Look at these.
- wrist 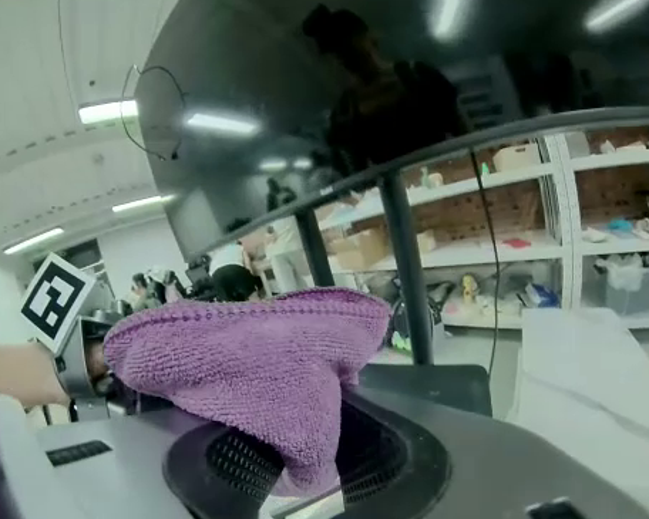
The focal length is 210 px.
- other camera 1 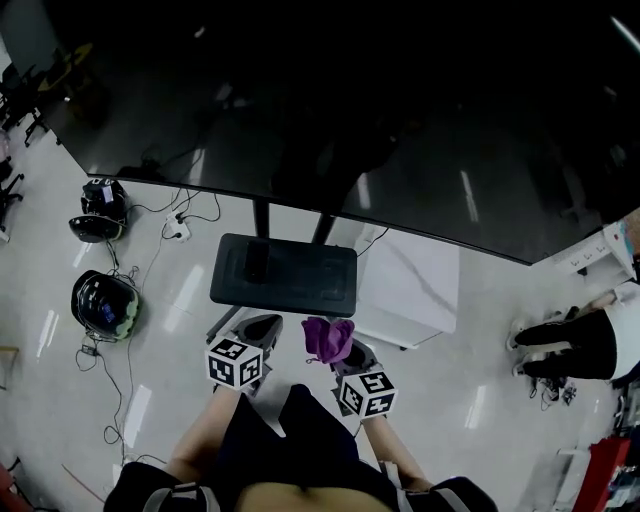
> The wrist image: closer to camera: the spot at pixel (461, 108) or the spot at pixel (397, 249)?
The spot at pixel (461, 108)
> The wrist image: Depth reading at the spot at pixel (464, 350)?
1.28m
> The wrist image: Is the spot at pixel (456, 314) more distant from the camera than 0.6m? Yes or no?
Yes
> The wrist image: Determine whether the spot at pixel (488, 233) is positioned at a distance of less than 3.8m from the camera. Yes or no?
Yes
